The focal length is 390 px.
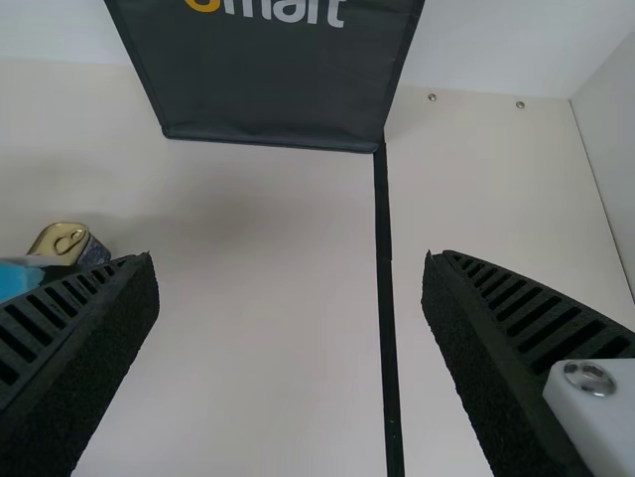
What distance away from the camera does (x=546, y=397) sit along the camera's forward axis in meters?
0.064

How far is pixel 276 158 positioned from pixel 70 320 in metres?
0.464

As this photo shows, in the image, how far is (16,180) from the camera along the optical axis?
1.600 ft

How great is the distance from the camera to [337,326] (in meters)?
0.437

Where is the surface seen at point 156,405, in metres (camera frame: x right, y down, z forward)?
(-0.163, 0.169, 0.390)

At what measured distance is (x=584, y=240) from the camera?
50.6 centimetres

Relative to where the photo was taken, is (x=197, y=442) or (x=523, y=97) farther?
(x=523, y=97)

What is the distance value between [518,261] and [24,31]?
2.410ft

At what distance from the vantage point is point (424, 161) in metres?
0.543

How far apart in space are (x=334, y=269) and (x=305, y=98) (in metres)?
0.206

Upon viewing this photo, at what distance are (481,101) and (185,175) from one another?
1.496ft

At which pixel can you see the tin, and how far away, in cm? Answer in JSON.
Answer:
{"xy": [65, 242], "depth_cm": 38.6}

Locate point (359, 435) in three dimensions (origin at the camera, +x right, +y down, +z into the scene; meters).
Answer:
(0.042, 0.200, 0.392)

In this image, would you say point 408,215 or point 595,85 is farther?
point 595,85

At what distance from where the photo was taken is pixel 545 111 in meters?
0.600

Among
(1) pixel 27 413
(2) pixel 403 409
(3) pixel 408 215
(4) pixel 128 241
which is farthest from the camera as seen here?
(3) pixel 408 215

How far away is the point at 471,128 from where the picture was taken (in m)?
0.575

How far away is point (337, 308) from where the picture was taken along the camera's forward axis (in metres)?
0.446
